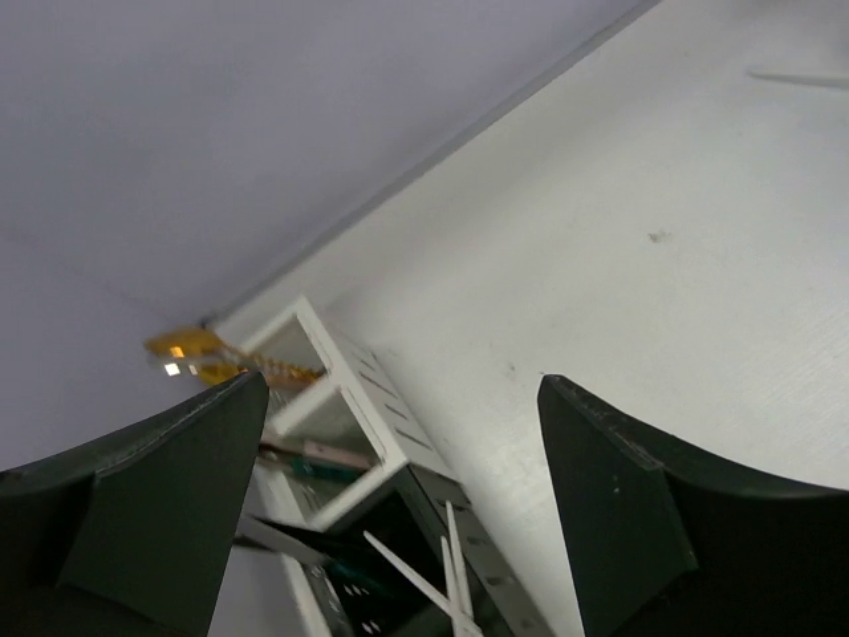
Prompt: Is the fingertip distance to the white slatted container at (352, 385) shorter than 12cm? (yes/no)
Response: no

